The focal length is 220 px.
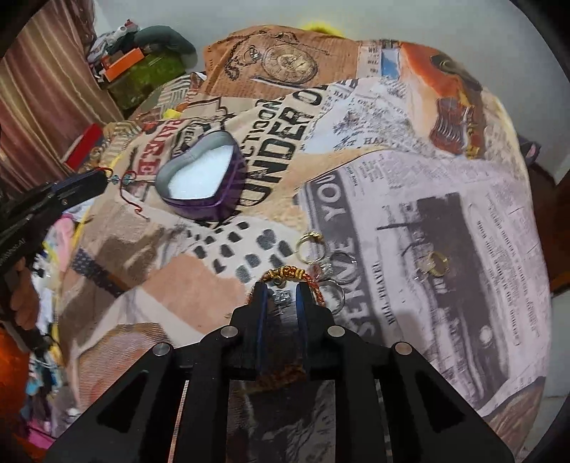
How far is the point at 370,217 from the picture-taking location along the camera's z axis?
0.14 meters

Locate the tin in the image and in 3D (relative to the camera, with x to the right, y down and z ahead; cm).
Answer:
(203, 185), at (-7.3, -4.8, 20.2)

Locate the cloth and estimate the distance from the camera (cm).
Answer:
(427, 178), 15.5 cm

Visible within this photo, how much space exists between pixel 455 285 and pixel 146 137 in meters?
0.43

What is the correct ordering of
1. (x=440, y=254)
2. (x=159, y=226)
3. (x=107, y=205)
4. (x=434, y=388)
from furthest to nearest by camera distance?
(x=107, y=205)
(x=159, y=226)
(x=440, y=254)
(x=434, y=388)

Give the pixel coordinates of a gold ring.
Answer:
(437, 265)

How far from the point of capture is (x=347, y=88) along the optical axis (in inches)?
10.35

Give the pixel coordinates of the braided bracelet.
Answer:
(288,273)

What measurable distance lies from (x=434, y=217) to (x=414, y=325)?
86mm

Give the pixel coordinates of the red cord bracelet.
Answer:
(127, 175)

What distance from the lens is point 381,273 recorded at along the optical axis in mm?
126

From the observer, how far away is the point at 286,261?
0.14m

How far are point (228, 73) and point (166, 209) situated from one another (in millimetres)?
373

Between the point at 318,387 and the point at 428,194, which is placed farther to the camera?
the point at 428,194

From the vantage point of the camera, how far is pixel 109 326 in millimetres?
125

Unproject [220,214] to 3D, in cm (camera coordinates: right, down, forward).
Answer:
(-5.3, -1.9, 19.8)

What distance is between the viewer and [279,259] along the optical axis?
0.14 metres

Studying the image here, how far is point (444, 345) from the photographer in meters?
0.10

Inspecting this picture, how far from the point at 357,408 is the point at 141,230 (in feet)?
0.83

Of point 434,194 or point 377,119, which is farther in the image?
point 377,119

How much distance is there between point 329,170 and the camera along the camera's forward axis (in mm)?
176

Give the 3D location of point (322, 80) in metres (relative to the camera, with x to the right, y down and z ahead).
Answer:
(0.100, -0.344, 0.393)
